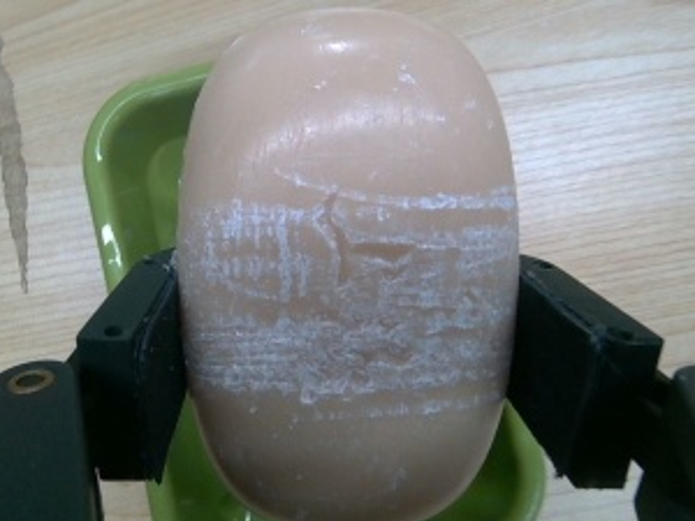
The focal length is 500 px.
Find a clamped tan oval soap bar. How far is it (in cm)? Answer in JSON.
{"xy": [348, 228], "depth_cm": 7.1}
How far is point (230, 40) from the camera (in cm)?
16.0
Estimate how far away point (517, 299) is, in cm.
8.5
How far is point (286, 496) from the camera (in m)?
0.081
